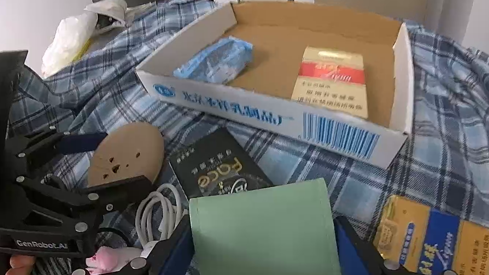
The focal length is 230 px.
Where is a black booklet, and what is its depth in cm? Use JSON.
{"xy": [215, 165], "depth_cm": 13.5}
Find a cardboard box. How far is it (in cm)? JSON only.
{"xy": [280, 30], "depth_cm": 26.1}
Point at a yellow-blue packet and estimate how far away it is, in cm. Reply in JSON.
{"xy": [431, 241], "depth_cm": 9.1}
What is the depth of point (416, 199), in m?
0.124
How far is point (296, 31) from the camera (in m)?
0.255
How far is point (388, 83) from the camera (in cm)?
18.4
